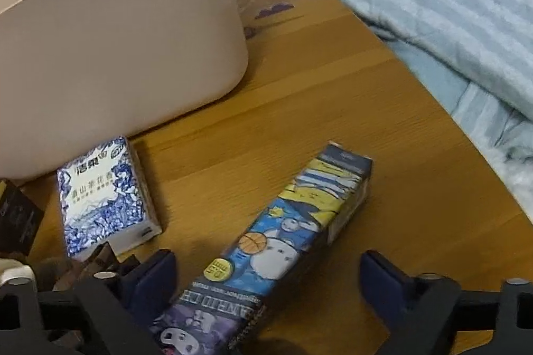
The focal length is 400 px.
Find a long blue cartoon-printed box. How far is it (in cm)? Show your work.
Pixel: (291, 234)
Edges: (243, 233), (292, 282)
Apparent span = √((292 - 243)² + (282 - 233)²) = 69 px
Physical span ≈ 2.5 cm
Distance from the camera = focal length × physical span / apparent span = 400 × 2.5 / 69 = 14.5 cm
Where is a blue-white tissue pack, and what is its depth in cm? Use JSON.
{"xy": [107, 202], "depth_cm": 18.5}
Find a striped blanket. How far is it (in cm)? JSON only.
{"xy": [513, 34], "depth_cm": 23.9}
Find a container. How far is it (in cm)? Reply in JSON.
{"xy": [64, 50], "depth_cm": 16.7}
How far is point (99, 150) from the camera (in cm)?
20.9
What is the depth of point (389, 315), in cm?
10.8
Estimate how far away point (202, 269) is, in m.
0.18
